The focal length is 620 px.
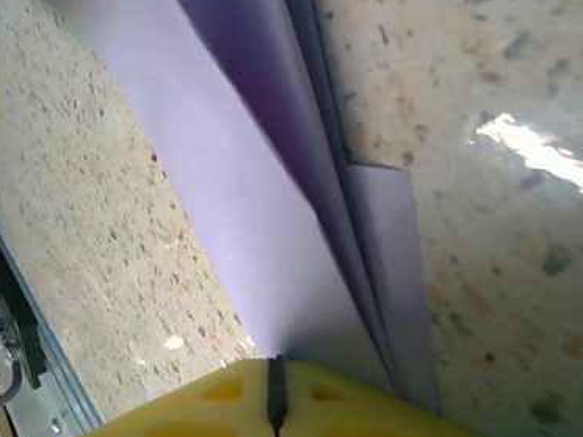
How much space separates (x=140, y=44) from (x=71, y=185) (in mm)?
107

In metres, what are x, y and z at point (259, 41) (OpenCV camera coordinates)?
(-0.004, -0.021, 0.070)

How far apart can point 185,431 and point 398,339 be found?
0.027 metres

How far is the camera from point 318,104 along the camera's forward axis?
0.071 metres

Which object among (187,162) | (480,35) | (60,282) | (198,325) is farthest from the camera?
(60,282)

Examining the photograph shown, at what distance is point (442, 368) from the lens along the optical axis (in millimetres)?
71

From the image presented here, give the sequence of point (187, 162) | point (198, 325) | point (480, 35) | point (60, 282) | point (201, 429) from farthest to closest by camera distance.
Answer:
1. point (60, 282)
2. point (198, 325)
3. point (187, 162)
4. point (201, 429)
5. point (480, 35)

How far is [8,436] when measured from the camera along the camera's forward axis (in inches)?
69.83

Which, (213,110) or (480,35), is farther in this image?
(213,110)

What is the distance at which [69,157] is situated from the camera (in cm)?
17.3

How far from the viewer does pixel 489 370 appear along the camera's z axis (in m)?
0.065

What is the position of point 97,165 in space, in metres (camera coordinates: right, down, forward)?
(-0.049, -0.013, 0.152)

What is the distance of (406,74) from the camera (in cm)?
6.0

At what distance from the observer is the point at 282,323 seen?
93mm

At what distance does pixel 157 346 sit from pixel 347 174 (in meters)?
0.107

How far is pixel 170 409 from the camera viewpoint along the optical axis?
7.5 centimetres

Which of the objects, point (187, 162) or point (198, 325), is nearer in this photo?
point (187, 162)

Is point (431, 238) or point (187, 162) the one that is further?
point (187, 162)

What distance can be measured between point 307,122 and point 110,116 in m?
0.076

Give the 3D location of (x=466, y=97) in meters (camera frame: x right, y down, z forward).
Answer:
(0.016, -0.011, 0.055)

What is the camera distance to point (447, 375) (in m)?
0.071

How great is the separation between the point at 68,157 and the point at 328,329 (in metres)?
0.118

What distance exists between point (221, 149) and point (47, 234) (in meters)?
0.175
